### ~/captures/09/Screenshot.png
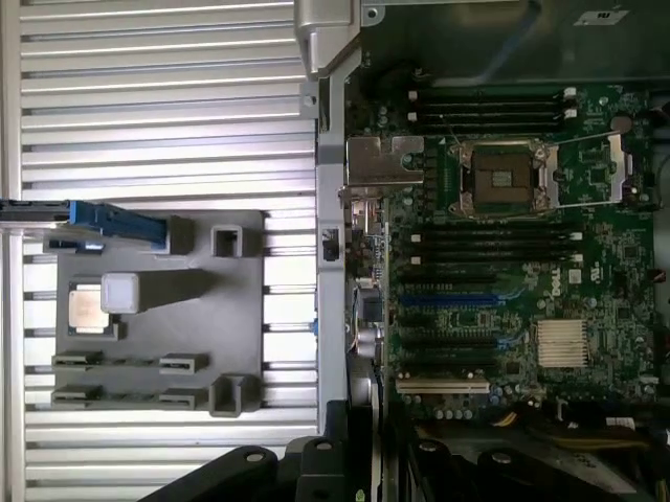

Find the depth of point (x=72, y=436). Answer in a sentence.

The range from the camera to point (x=72, y=436) is 43.0 centimetres.

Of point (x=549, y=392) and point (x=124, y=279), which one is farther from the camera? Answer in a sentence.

Comparing point (x=549, y=392) and point (x=124, y=279), the more distant object is point (x=549, y=392).

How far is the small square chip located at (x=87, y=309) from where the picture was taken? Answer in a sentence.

The small square chip located at (x=87, y=309) is at a depth of 40.5 centimetres.

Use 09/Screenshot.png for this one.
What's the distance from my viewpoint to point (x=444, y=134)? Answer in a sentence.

Looking through the camera, point (x=444, y=134) is about 39.8 centimetres away.

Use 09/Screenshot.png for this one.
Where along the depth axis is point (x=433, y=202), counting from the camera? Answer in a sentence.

The estimated depth of point (x=433, y=202) from the camera is 39.5 centimetres.

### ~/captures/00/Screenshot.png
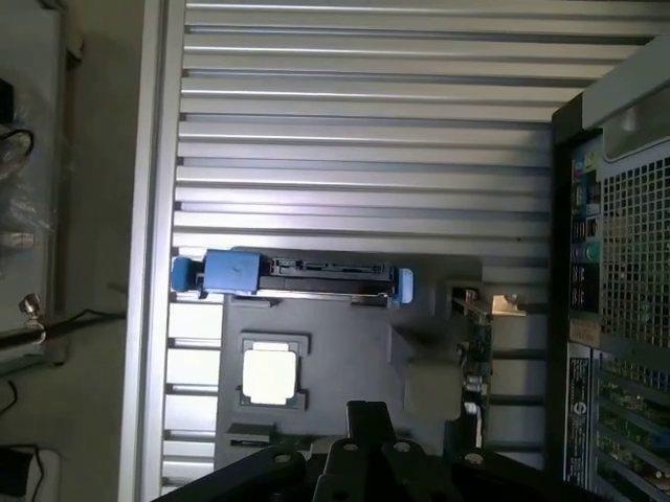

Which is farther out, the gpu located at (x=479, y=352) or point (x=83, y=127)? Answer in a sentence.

Seen from the camera, of the gpu located at (x=479, y=352) and point (x=83, y=127) the further one is point (x=83, y=127).

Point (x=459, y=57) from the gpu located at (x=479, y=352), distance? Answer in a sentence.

The estimated distance from the gpu located at (x=479, y=352) to point (x=459, y=57) is 24.9 centimetres.

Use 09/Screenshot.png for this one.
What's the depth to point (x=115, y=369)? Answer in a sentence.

In camera coordinates, point (x=115, y=369) has a depth of 39.6 centimetres.

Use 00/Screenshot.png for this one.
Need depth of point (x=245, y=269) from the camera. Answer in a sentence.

The distance from the camera to point (x=245, y=269) is 19.2 centimetres.

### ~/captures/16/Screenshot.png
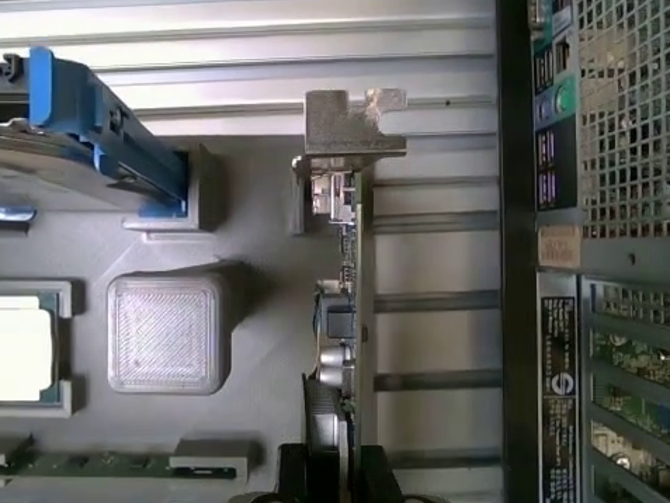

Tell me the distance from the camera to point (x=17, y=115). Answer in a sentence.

The range from the camera to point (x=17, y=115) is 10.9 centimetres.

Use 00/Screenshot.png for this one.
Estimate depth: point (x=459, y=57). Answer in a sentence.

In camera coordinates, point (x=459, y=57) has a depth of 35.5 centimetres.

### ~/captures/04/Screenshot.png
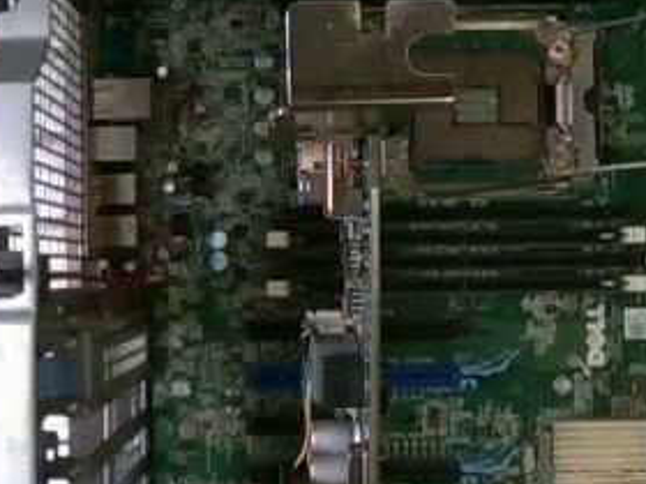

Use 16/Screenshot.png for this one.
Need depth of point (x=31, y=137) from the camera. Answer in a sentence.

Point (x=31, y=137) sits 11.6 centimetres from the camera.

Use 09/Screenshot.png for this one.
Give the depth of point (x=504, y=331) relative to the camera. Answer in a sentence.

Point (x=504, y=331) has a depth from the camera of 39.4 centimetres.

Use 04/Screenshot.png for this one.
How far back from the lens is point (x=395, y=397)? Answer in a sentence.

Judging by eye, point (x=395, y=397) is 39.7 centimetres from the camera.

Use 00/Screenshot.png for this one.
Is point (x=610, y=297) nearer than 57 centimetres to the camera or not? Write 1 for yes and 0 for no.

1

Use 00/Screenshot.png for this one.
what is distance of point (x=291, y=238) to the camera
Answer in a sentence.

Point (x=291, y=238) lies at roughly 35.2 centimetres from the camera.

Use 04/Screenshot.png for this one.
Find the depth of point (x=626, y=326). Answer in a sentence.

Point (x=626, y=326) is at a depth of 40.0 centimetres.

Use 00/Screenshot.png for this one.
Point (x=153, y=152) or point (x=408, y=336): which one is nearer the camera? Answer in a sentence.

Checking point (x=153, y=152) against point (x=408, y=336), the one with less depth is point (x=408, y=336).

